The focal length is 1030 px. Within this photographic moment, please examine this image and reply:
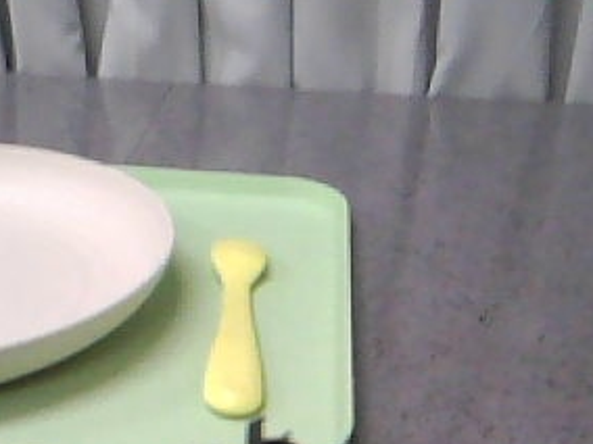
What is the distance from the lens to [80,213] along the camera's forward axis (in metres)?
0.499

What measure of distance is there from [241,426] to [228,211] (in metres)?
0.197

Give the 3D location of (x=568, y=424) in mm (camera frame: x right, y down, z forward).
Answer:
(98, 73, 379)

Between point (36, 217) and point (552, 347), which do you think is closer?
point (552, 347)

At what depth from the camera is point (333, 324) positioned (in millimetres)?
433

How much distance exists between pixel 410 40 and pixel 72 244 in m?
0.384

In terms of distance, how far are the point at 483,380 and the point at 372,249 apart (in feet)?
0.418

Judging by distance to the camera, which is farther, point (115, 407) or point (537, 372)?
point (537, 372)

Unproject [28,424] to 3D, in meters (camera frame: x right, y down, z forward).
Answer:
(-0.093, 0.071, 0.352)

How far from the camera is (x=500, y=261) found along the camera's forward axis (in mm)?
508

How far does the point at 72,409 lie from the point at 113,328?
6.1 cm

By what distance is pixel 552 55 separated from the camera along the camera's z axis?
793 millimetres

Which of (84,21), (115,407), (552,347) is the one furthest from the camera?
(84,21)

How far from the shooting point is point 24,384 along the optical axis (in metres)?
0.375

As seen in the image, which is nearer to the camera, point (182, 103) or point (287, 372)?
point (287, 372)

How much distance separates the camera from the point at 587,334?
0.445 metres

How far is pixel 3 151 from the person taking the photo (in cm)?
52.4

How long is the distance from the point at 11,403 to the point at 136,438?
5.1 centimetres

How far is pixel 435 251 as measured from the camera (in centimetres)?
51.7

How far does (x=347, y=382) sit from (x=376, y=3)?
468 millimetres

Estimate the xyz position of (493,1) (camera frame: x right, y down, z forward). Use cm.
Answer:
(14.3, -16.1, 76.8)

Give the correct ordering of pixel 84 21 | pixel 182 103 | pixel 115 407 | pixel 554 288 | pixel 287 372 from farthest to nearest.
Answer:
pixel 84 21 > pixel 182 103 > pixel 554 288 > pixel 287 372 > pixel 115 407

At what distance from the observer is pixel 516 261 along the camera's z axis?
509 millimetres
